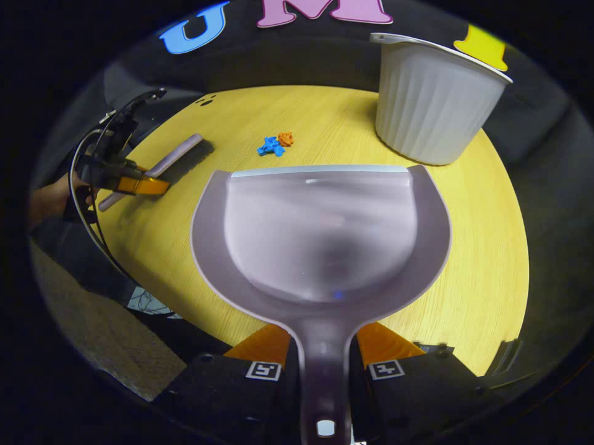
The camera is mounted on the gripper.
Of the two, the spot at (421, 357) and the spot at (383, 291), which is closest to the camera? spot at (421, 357)
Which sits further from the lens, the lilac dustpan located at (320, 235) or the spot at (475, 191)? spot at (475, 191)
